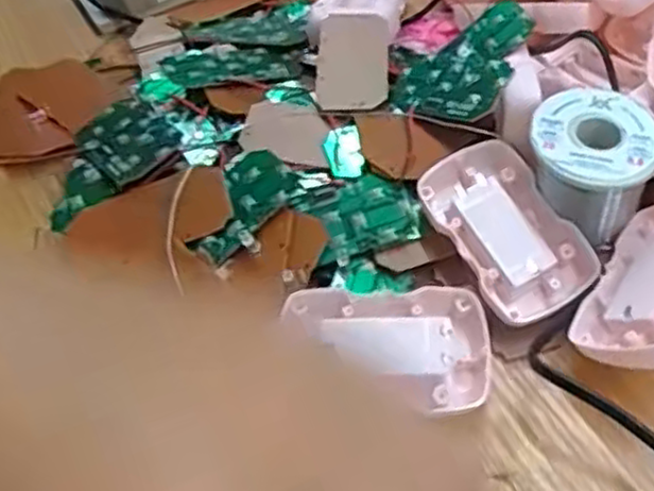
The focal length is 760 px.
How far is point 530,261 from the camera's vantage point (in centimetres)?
33.8

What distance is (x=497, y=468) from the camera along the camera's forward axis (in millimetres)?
310

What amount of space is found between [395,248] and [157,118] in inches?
5.79

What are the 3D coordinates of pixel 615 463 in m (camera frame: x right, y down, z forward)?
(0.118, 0.089, 0.305)

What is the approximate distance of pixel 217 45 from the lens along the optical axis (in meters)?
0.46

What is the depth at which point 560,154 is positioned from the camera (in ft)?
1.07

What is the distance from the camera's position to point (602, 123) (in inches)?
13.08

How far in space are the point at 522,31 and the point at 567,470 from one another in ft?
0.71

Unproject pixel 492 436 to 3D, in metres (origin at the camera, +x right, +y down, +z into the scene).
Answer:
(0.069, 0.078, 0.317)

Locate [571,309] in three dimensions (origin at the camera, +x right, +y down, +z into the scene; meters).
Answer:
(0.108, 0.029, 0.326)

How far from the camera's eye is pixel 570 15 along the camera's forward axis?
1.300 ft

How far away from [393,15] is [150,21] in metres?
0.16

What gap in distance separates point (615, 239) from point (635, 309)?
0.06m

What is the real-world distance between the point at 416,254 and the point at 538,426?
0.10 metres

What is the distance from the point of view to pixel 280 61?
45.0 cm

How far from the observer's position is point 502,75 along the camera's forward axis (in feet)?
1.19

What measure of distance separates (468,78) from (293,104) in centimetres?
9.7

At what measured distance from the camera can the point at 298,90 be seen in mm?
420
